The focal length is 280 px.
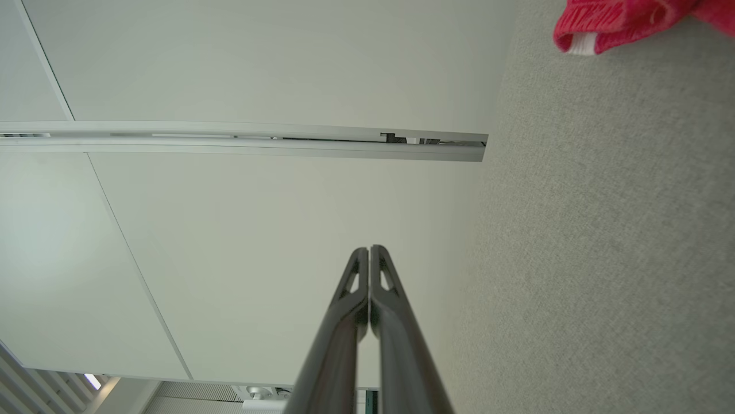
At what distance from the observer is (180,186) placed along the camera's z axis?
626 millimetres

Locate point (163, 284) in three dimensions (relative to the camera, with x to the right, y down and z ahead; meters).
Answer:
(-0.561, 0.218, 0.771)

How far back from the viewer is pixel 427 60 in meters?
0.52

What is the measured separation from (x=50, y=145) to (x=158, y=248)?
31.2cm

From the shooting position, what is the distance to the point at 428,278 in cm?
76.4

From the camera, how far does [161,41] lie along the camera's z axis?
489mm

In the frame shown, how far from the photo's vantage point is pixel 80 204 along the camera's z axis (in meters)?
0.65

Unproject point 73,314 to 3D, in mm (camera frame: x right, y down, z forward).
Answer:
(-904, 335, 833)

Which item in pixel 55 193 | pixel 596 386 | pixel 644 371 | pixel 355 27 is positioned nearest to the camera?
pixel 644 371

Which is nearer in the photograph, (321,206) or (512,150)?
(512,150)

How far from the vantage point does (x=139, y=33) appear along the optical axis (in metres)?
0.48

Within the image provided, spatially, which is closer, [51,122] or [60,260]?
[51,122]

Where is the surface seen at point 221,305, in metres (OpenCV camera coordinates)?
(-0.415, 0.288, 0.810)

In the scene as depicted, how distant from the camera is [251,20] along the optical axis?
0.48m

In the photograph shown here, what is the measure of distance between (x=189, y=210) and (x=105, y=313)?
523 millimetres

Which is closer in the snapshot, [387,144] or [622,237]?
[622,237]

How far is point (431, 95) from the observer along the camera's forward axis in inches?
21.39

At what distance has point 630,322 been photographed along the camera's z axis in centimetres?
14.8

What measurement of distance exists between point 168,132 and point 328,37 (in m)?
0.38

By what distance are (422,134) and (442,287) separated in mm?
432

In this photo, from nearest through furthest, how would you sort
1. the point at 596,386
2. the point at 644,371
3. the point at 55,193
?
the point at 644,371, the point at 596,386, the point at 55,193

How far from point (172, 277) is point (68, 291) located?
0.35 metres

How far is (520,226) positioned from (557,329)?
9.5cm
